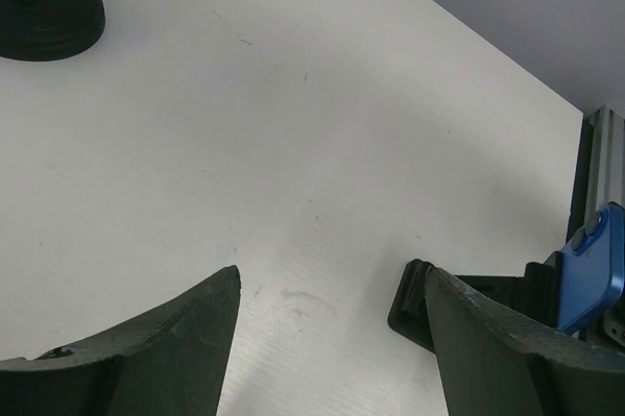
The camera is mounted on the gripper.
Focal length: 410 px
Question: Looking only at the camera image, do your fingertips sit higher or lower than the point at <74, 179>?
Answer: lower

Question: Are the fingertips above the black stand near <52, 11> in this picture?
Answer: no

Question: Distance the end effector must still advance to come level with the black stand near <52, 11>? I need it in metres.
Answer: approx. 0.26 m

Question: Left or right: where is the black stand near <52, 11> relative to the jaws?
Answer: left

